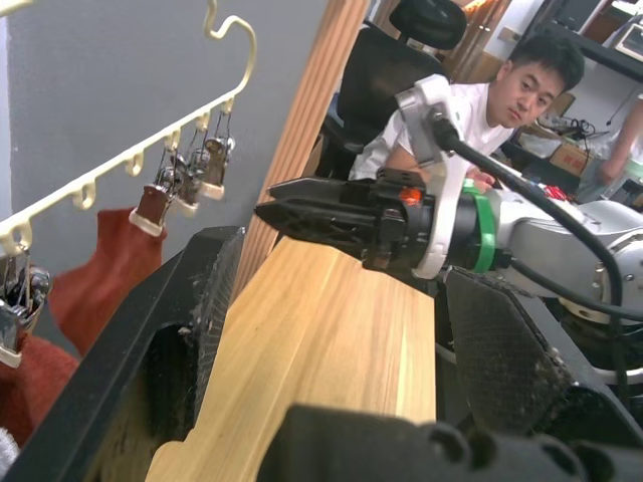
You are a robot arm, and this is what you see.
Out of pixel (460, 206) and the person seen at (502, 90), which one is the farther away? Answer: the person seen at (502, 90)
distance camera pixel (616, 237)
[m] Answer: 0.216 m
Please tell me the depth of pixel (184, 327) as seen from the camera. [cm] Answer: 6.2 cm
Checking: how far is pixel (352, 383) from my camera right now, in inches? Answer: 19.1 in
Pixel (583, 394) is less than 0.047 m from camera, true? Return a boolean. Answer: false
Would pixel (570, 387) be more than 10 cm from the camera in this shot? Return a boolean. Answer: false
